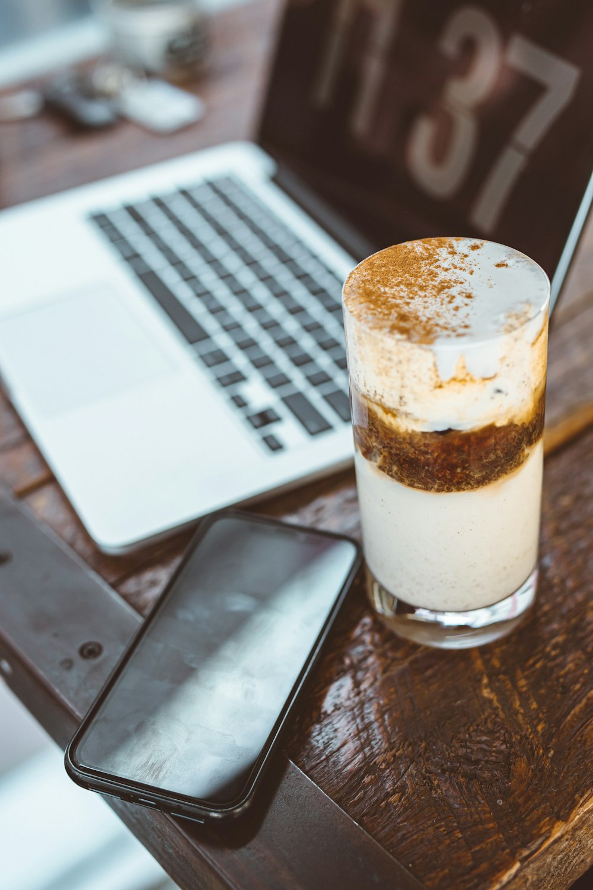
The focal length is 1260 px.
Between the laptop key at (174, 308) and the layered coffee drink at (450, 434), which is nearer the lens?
the layered coffee drink
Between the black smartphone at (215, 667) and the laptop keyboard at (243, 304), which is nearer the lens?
the black smartphone
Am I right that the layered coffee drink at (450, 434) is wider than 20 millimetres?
yes
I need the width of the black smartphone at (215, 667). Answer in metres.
The black smartphone at (215, 667): about 0.058 metres.
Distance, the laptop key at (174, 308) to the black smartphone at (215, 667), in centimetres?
Looks like 23.2 centimetres.
